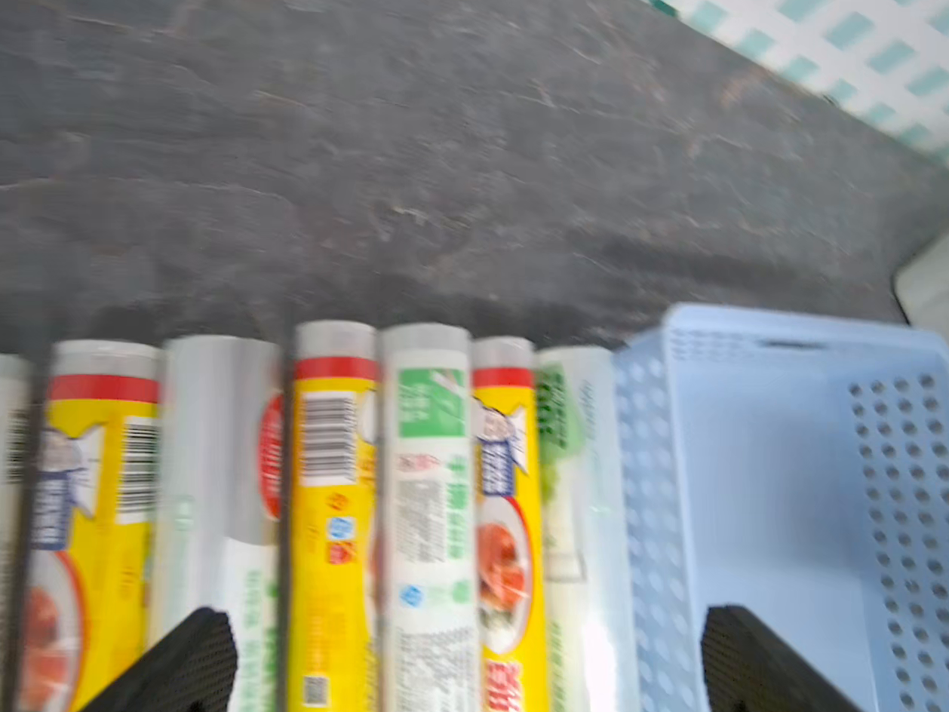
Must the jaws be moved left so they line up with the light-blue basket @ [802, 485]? No
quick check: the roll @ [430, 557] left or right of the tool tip Left
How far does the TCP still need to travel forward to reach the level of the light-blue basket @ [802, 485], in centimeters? 23.4 cm
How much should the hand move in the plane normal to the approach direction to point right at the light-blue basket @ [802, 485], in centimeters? Right 25.8 cm, down 16.3 cm
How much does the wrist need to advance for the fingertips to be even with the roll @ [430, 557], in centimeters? 10.5 cm
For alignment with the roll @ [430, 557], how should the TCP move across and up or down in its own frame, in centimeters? Left 1.2 cm, down 9.2 cm
